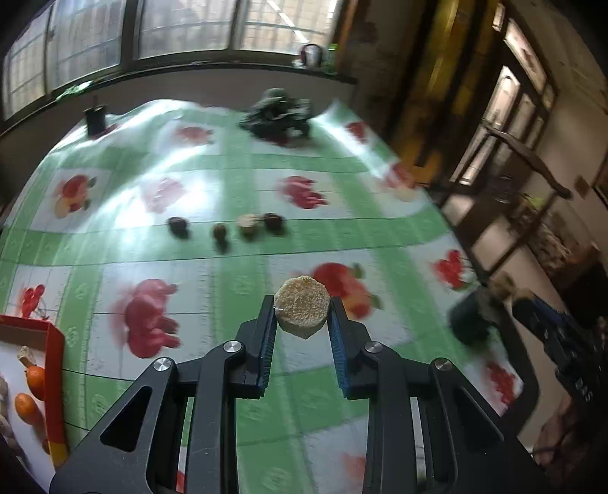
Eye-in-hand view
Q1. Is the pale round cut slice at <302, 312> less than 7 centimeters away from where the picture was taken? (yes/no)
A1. no

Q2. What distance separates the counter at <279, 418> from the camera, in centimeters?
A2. 15.9

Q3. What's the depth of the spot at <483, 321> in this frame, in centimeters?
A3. 20.1

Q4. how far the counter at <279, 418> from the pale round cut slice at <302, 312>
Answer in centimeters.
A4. 12.7

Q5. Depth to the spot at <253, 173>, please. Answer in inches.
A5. 15.0

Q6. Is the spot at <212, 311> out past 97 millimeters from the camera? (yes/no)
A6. yes

